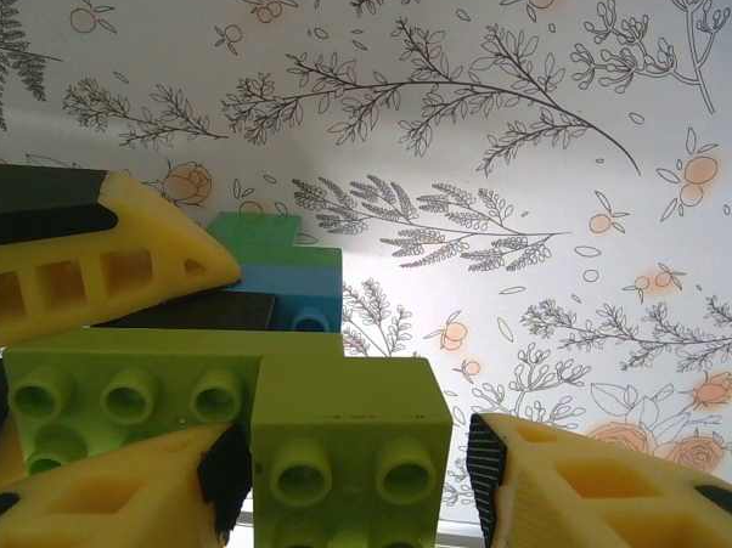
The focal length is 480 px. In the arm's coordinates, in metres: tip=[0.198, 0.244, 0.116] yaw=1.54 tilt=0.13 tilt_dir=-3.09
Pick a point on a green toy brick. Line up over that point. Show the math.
Green toy brick: pixel (352, 431)
Going straight down, the gripper lands at: (352, 436)
Error right in the image ≈ 0.000 m
Error up in the image ≈ 0.012 m
Image right, in the arm's axes = (cos(yaw), sin(yaw)) = (cos(1.54), sin(1.54)) = (0.031, 1.000)
Image up, in the arm's axes = (-sin(yaw), cos(yaw)) = (-1.000, 0.031)
Move = error right · image right + error up · image up = 0.000 · (0.031, 1.000) + 0.012 · (-1.000, 0.031) = (-0.012, 0.000) m
Goal = tip + move = (0.198, 0.244) + (-0.012, 0.000) = (0.186, 0.244) m
Length of the move = √((-0.012)² + 0.000²) = 0.012 m
Lined up before the move (within 0.02 m)? 0.012 < 0.02, so yes
